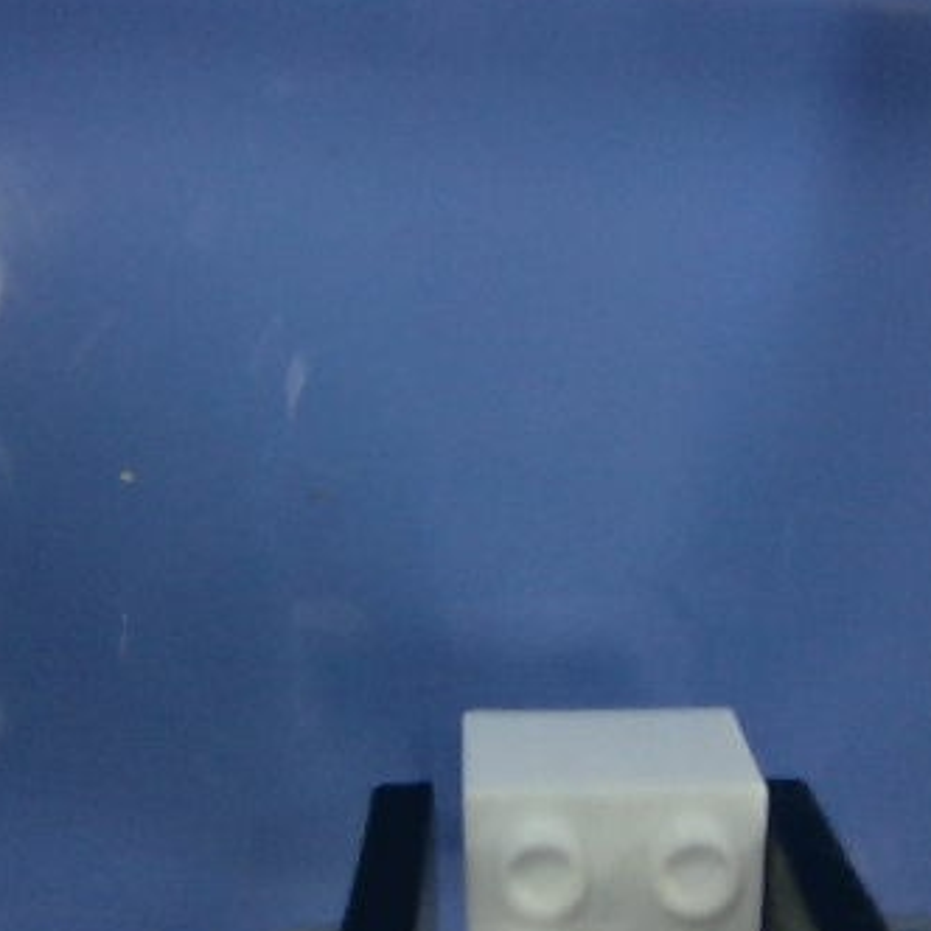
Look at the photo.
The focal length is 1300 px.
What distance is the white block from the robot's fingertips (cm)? 2.3 cm.
